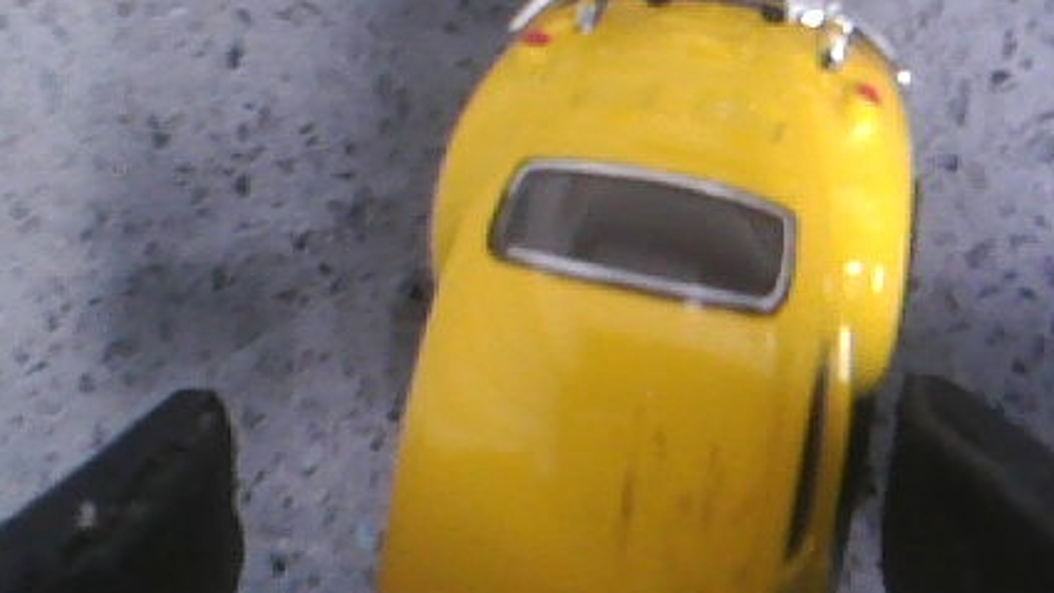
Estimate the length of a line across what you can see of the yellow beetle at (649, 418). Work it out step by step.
Actual span: about 3.5 cm
Opposite edges: (414, 380), (844, 450)
Apparent span = sqrt((844 - 414)^2 + (450 - 380)^2) = 436 px
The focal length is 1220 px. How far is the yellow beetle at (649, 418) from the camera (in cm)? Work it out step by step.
Depth = focal length * actual span / apparent span = 1220 * 3.5 / 436 = 9.8 cm
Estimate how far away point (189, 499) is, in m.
0.100
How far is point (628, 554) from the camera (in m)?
0.093
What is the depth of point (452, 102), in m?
0.138
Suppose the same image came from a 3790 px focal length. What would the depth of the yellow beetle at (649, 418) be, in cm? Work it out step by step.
Depth = focal length * actual span / apparent span = 3790 * 3.5 / 436 = 30.4 cm
